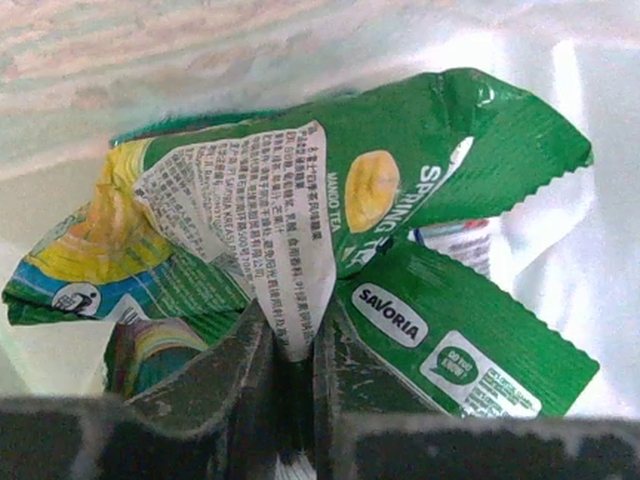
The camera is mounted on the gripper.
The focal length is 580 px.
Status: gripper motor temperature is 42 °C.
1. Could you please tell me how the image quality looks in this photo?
The photo is somewhat grainy and soft, though the larger printed words can still be read.
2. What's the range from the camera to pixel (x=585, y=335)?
0.241 m
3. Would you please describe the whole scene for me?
Shiny green packets with printed labels are bunched together on a pale, glossy surface that looks like plastic. Dark gripper fingers reach in from the bottom of the view and appear to be pinching the packets. One packet also has yellow areas and a white label covered in small text.
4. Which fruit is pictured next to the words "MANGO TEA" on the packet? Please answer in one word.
Mango
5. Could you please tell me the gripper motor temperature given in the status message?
It is 42 °C.
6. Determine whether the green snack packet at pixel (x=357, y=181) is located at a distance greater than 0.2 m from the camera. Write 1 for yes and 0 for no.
0
